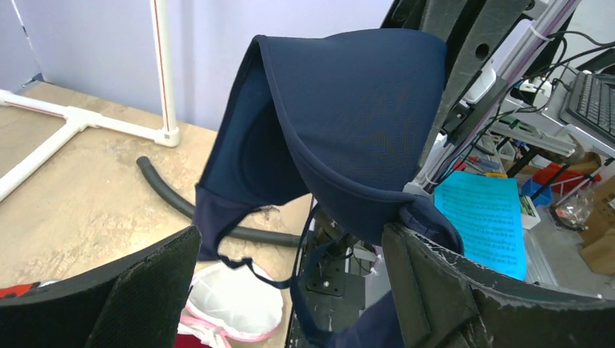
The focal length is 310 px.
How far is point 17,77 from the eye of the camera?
71.5cm

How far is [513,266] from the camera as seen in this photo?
0.68 metres

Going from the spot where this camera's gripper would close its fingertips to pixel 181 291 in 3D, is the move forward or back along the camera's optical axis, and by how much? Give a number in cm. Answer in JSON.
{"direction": "back", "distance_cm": 2.1}

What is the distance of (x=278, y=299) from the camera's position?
1.712ft

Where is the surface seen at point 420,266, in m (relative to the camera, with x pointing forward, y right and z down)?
(0.112, 0.039, 0.032)

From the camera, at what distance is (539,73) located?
2.019 ft

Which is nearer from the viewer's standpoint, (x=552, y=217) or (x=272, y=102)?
(x=272, y=102)

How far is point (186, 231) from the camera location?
0.14 m

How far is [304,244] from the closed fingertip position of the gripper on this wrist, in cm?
47.8

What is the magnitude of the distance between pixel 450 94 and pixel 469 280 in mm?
118

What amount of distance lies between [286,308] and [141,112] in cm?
58.3

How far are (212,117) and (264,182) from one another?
0.69 metres

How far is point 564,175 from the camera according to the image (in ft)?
6.94

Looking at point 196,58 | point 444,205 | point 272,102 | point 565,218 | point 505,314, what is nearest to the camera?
point 505,314

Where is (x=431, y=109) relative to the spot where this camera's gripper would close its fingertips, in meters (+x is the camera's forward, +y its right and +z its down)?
(0.004, 0.066, -0.058)

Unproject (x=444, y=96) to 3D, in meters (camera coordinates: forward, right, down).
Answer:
(0.168, 0.072, -0.044)

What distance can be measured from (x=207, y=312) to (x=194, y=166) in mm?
329

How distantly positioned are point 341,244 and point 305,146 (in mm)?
456

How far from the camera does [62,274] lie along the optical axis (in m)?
0.47

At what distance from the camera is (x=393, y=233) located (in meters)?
0.13

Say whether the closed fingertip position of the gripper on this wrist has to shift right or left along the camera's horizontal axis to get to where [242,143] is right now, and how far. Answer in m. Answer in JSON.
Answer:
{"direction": "left", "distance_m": 0.028}

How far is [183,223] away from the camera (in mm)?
581

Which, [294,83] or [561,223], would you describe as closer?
[294,83]

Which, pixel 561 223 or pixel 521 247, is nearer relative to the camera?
pixel 521 247

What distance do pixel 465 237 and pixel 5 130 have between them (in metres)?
1.02

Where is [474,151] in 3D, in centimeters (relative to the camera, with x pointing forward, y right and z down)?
(100.8, 52.9, -8.2)

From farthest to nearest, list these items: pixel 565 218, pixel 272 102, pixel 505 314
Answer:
pixel 565 218, pixel 272 102, pixel 505 314
